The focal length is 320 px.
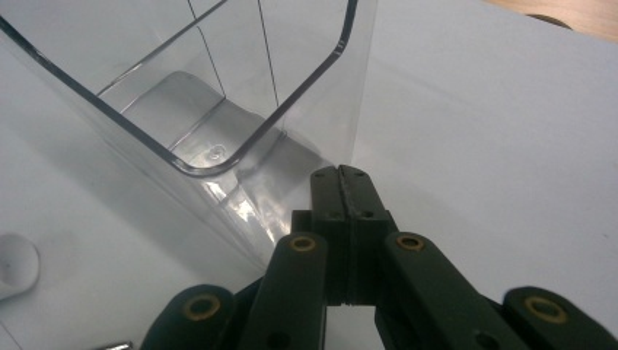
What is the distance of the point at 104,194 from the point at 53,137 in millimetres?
54

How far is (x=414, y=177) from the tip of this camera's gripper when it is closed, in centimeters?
5.5

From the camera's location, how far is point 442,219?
139 mm

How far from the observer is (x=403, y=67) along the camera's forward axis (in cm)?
18.3

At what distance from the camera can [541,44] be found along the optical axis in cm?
18.8

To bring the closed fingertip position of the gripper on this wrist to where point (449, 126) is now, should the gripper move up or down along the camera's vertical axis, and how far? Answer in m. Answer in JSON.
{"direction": "up", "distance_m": 0.031}

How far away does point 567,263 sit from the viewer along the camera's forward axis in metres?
0.128

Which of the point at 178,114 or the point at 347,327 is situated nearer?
the point at 347,327

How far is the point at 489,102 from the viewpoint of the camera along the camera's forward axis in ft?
0.553

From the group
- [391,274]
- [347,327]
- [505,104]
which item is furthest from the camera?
[505,104]

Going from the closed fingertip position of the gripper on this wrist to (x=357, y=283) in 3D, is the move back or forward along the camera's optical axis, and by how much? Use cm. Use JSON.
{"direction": "back", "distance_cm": 3.5}

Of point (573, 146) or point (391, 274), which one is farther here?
point (573, 146)

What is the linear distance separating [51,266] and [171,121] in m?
0.087

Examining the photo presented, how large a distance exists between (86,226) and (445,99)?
18.9 centimetres

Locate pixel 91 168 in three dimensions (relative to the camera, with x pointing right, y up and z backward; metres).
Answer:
(-0.111, 0.003, -0.160)

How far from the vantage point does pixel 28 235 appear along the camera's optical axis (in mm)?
144

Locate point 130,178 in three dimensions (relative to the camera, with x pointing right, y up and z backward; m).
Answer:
(-0.088, -0.002, -0.156)

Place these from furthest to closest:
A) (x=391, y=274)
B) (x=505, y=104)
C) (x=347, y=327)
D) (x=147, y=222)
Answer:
(x=505, y=104) → (x=147, y=222) → (x=347, y=327) → (x=391, y=274)

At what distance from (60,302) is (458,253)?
0.542 feet

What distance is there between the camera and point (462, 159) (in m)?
0.152

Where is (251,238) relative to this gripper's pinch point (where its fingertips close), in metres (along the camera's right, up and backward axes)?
(-0.031, -0.019, -0.013)

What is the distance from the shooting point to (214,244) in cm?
13.7

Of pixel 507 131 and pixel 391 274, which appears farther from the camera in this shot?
pixel 507 131

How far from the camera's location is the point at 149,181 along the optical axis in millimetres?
153

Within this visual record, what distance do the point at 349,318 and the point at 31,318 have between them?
12.7 centimetres

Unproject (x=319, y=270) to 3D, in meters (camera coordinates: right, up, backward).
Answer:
(0.002, -0.019, -0.063)

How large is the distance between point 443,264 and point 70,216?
162 mm
